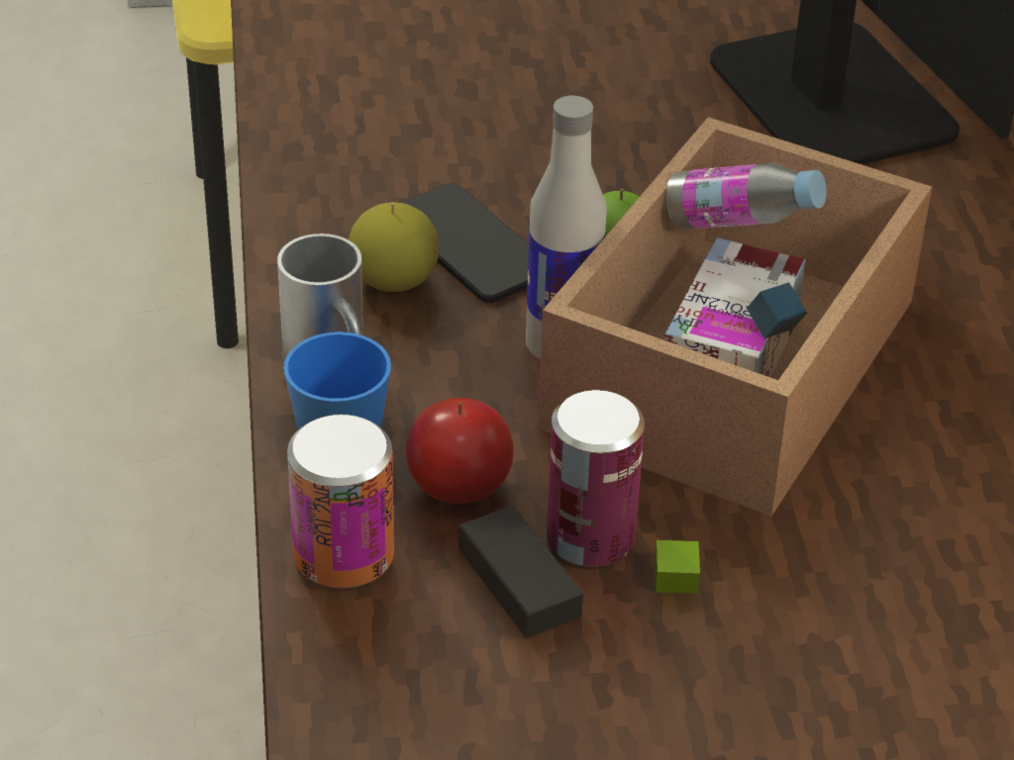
What's the difference between how far the monitor seen at (869, 81) is and how far the bottle seen at (741, 195) is from the camera, in metres?
0.37 m farther.
Does the surface at (205, 666) appear deeper in the image than the can seen at (342, 501)? Reply YES or NO.
YES.
Quick one: the surface at (858, 90) or the surface at (200, 323), which is farther out from the camera?
It's the surface at (200, 323).
I want to know how far the surface at (731, 263) is from the camera. Answer in metres.
Close to 1.80 m.
